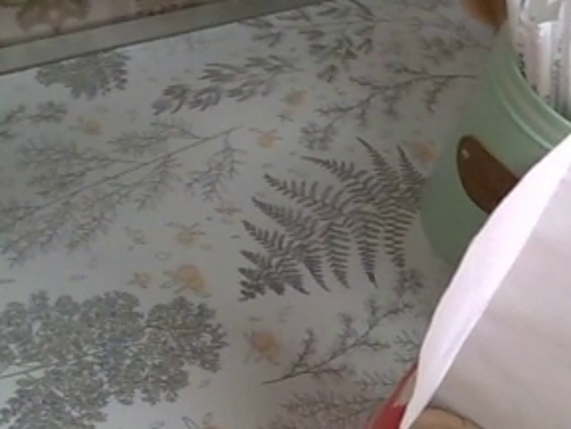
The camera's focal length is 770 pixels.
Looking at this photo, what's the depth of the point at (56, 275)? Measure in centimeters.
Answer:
45.3 centimeters
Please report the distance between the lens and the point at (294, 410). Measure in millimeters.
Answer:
427 millimeters
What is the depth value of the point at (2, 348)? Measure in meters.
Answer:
0.427 meters
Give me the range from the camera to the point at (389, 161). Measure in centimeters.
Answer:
52.5 centimeters
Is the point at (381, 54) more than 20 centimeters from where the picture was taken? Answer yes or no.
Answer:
Yes
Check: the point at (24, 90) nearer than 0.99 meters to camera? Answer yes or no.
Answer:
Yes
